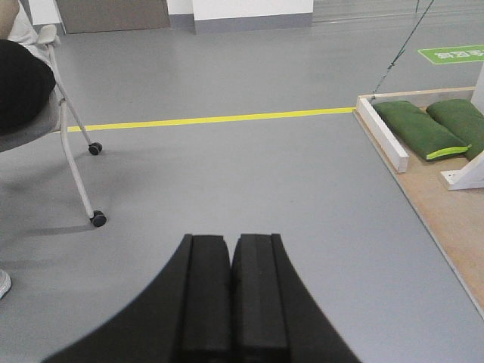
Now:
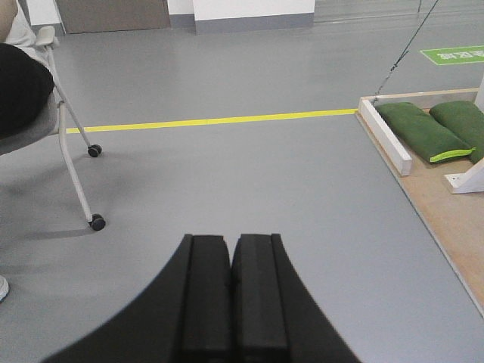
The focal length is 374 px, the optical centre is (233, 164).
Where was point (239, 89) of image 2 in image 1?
[238, 88]
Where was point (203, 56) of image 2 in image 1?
[202, 55]
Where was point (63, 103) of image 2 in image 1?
[64, 101]
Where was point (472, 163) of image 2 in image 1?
[467, 160]
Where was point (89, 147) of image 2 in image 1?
[90, 144]
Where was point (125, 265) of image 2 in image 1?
[125, 260]
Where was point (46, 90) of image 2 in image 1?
[47, 88]
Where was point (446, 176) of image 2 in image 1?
[442, 173]
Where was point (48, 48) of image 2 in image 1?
[50, 47]
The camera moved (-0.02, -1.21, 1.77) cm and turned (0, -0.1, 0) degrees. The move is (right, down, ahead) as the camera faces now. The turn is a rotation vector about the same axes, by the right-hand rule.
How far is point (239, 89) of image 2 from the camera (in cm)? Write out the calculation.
Match in image 1: (238, 88)
Lens distortion: small
Without the rotation = (238, 88) rotated by (0, 0.1, 0) degrees = (239, 88)
Shift in y = 88 − 89 = -1 px, too small to triangulate
Depth ≈ 226.8 cm
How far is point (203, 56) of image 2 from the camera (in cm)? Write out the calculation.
Match in image 1: (202, 55)
Lens distortion: small
Without the rotation = (202, 55) rotated by (0, 0.1, 0) degrees = (203, 55)
Shift in y = 55 − 56 = -1 px, too small to triangulate
Depth ≈ 276.0 cm
